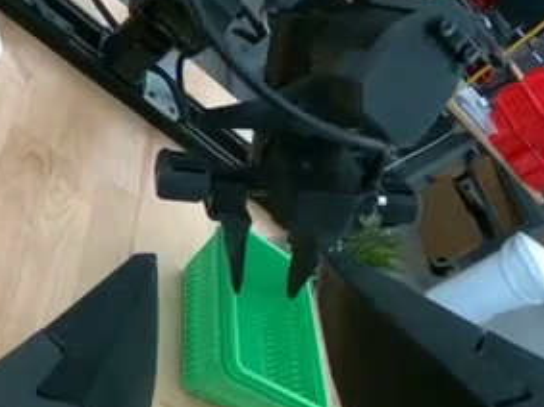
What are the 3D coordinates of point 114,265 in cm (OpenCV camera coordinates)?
(-13.1, 5.2, 50.7)

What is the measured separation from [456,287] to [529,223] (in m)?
0.57

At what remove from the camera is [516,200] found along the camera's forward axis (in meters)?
3.68

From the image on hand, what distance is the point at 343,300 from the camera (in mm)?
96

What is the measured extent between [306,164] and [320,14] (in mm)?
87

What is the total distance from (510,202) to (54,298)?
358.4 centimetres

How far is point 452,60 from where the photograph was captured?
33.4 cm

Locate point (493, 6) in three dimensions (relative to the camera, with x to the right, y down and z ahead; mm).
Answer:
(1320, -1201, 3947)

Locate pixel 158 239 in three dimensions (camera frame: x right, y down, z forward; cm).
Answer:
(-10.6, 3.3, 57.2)

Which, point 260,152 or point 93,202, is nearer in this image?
point 260,152

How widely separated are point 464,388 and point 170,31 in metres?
0.56

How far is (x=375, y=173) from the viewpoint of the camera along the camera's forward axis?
0.36 m

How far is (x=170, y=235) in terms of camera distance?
0.59 m

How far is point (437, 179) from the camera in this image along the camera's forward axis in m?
3.96

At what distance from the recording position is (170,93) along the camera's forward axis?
674 mm

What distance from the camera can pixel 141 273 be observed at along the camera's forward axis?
0.306 feet

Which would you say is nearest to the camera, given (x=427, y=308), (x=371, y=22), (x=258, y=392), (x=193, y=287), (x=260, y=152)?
(x=427, y=308)

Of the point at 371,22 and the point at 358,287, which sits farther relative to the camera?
the point at 371,22

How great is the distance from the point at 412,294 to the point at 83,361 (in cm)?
4.7

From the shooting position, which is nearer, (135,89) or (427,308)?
(427,308)

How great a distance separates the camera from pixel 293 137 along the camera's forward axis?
0.38 meters

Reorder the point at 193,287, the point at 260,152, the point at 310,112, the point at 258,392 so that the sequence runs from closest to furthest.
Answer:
the point at 310,112, the point at 260,152, the point at 258,392, the point at 193,287

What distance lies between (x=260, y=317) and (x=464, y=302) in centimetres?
294.5
